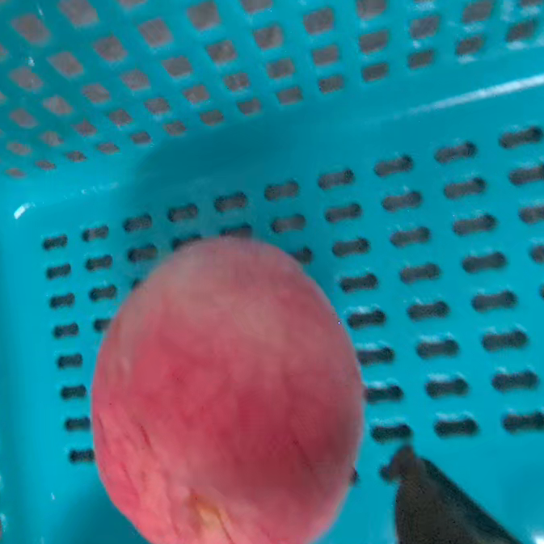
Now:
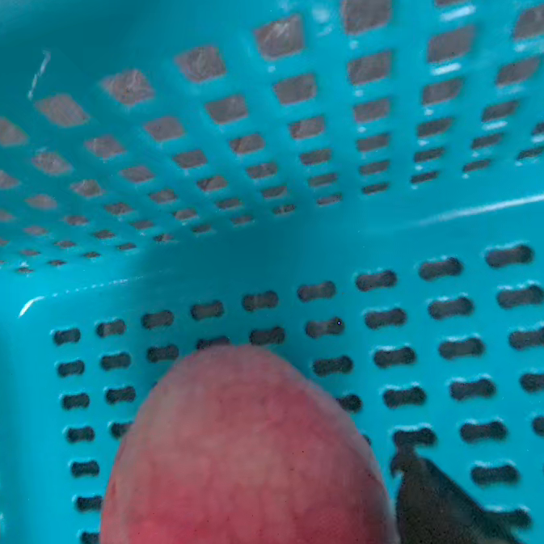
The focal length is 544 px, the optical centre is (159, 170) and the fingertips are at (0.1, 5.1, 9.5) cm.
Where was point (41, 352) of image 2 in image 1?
[31, 256]
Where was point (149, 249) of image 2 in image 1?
[129, 146]
